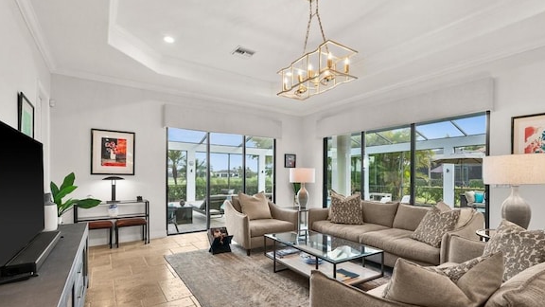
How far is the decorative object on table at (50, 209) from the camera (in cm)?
246.4
